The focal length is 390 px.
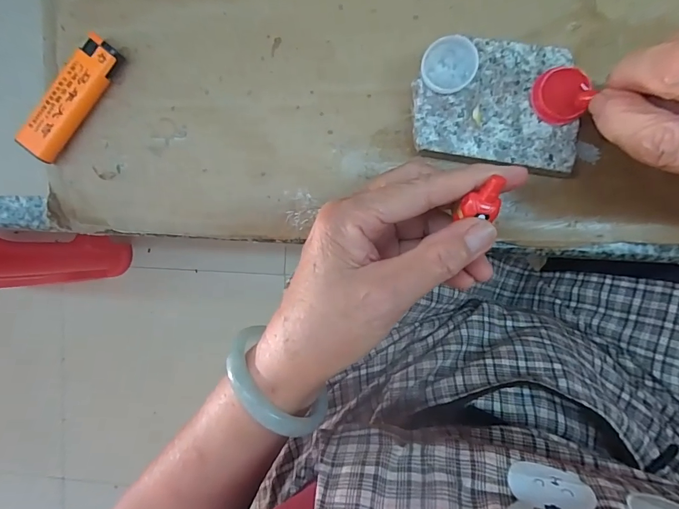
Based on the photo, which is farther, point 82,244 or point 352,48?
point 82,244

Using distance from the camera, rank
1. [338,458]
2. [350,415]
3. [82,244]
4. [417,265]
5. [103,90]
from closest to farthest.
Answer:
[417,265] < [338,458] < [103,90] < [350,415] < [82,244]

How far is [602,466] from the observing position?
22.7 cm

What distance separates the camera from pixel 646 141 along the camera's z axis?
0.528 ft

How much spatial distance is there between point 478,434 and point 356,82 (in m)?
0.217

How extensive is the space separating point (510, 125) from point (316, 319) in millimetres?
143

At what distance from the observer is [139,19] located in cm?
22.8

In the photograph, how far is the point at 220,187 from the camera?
23.3 cm

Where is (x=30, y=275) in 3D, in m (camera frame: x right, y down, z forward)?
(-0.680, 0.046, 0.796)

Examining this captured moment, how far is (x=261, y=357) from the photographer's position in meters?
0.193

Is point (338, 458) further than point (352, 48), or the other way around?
point (352, 48)

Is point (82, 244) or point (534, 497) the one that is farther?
point (82, 244)

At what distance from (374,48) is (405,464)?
22.4 centimetres

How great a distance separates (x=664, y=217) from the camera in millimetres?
235

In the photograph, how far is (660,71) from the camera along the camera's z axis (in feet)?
0.508

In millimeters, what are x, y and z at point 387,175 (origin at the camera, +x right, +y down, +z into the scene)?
(24, -41, 204)

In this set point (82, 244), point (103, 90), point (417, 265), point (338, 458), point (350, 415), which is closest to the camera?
point (417, 265)

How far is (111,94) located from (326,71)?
0.430 feet

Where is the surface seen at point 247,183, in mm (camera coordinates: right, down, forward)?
(-56, -43, 233)

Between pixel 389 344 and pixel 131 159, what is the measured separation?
23.7 cm

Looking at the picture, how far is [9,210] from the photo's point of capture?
244mm

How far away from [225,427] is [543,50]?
25.5 cm

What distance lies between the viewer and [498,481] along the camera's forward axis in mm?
186
